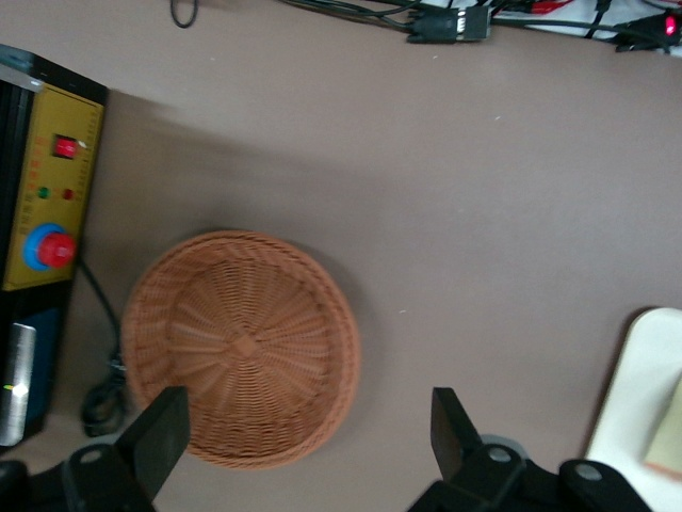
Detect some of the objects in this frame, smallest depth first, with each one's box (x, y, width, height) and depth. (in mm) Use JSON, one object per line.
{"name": "black yellow control box", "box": [0, 45, 108, 405], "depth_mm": 442}
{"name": "black cable connector", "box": [407, 6, 83, 38], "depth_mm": 455}
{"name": "white tray", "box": [586, 308, 96, 204], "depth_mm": 487}
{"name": "round wicker basket", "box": [123, 231, 237, 238], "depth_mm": 526}

